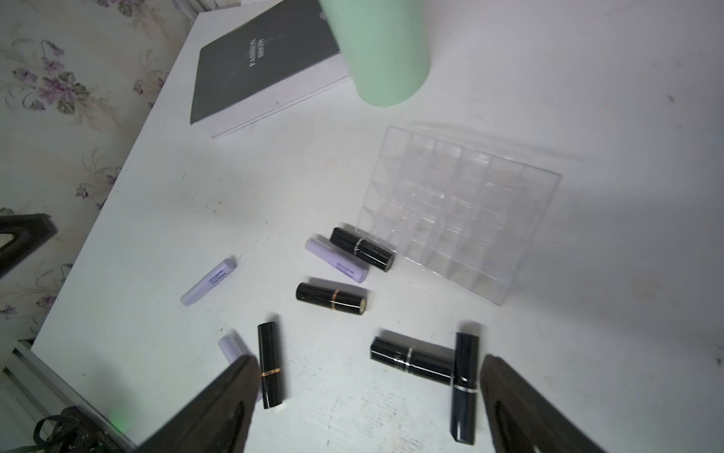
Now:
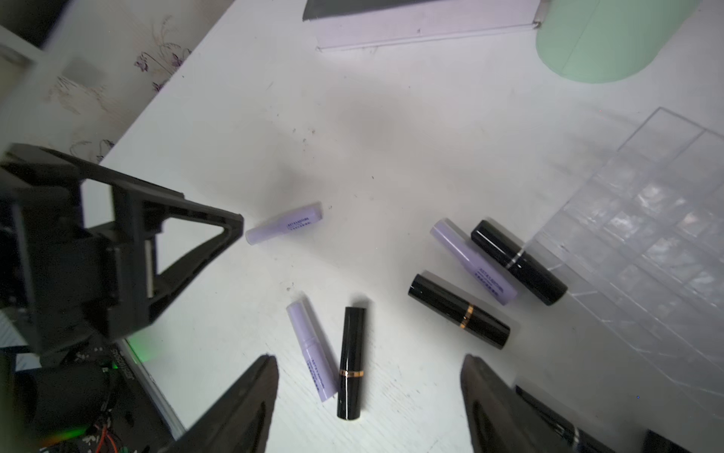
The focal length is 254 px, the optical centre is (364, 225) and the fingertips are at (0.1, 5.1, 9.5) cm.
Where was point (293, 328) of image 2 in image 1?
[225, 356]
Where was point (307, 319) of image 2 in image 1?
[236, 346]
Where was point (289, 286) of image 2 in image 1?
[221, 327]
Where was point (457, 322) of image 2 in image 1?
[330, 307]
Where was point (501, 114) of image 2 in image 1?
[341, 146]
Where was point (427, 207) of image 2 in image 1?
[303, 230]
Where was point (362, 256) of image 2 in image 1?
[267, 284]
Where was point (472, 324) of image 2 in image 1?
[337, 305]
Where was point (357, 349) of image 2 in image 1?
[271, 352]
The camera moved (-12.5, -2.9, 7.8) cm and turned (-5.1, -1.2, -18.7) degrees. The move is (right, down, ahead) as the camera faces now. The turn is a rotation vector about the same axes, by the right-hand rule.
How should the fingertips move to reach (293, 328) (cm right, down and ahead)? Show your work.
Same point in image 1: (225, 356)
Lens distortion: small
With the camera's turn undone = (225, 356) rotated by (5.1, 1.2, 18.7) degrees = (207, 280)
Shift in x = 207 - 293 = -86 px
Pixels from centre = 207 - 364 = -157 px
Depth = (focal length × move right - pixels from centre × move ahead) / shift = (254 × (-12.5) - (-157) × 7.8) / (-86) = (-3175 - (-1224.6)) / (-86) = -1950.4 / (-86) = 22.7 cm
Right of the camera ≈ -6.4 cm
Down from the camera ≈ 8.6 cm
Offset = (right, down, depth) - fingertips = (-6.4, 8.6, 22.7) - (0.1, 5.1, 9.5) = (-6.5, 3.5, 13.2) cm
Between the fingers? no
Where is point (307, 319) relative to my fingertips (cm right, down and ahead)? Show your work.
Same point in image 1: (236, 346)
Lens distortion: small
With the camera's turn undone = (236, 346) rotated by (5.1, 1.2, 18.7) degrees = (219, 275)
Shift in x = 219 - 307 = -88 px
Pixels from centre = 219 - 364 = -145 px
Depth = (focal length × move right - pixels from centre × move ahead) / shift = (254 × (-12.5) - (-145) × 7.8) / (-88) = (-3175 - (-1131)) / (-88) = -2044 / (-88) = 23.2 cm
Right of the camera ≈ -5.2 cm
Down from the camera ≈ 8.1 cm
Offset = (right, down, depth) - fingertips = (-5.2, 8.1, 23.2) - (0.1, 5.1, 9.5) = (-5.3, 3.0, 13.7) cm
Between the fingers? no
